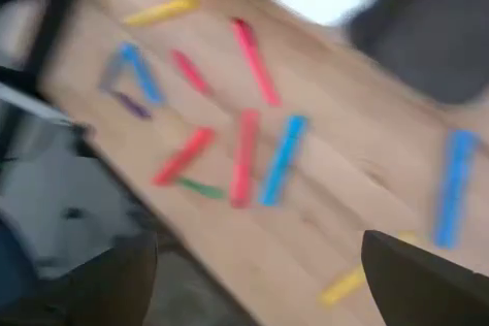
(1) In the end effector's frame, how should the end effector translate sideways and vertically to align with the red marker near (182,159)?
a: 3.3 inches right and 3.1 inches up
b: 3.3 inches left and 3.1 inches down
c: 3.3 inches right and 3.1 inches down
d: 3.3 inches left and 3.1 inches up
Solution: b
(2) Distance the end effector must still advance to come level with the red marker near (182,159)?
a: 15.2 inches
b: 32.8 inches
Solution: a
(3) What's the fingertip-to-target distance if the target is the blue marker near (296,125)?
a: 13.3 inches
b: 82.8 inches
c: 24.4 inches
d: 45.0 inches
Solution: a
